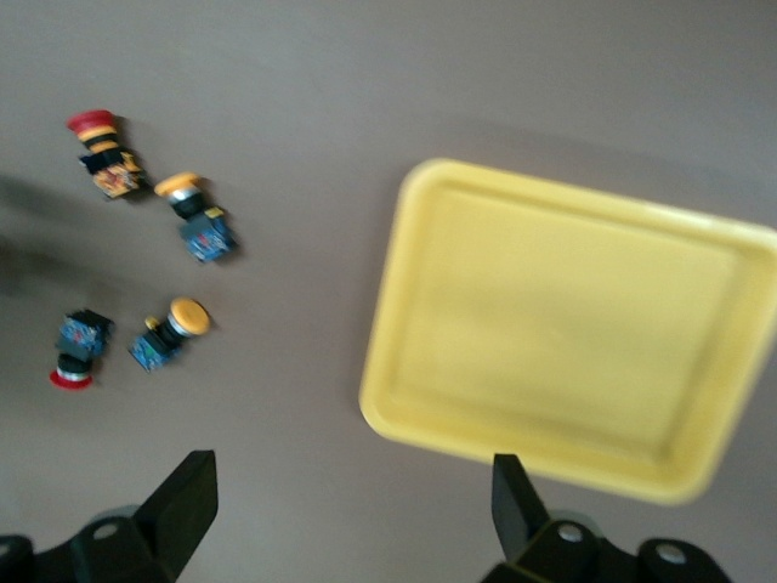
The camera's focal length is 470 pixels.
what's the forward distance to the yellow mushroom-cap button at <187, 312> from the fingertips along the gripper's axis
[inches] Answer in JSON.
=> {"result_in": 11.5}
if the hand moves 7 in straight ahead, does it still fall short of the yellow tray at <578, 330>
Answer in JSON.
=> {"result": true}
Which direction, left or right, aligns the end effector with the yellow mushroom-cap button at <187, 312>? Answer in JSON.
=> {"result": "left"}
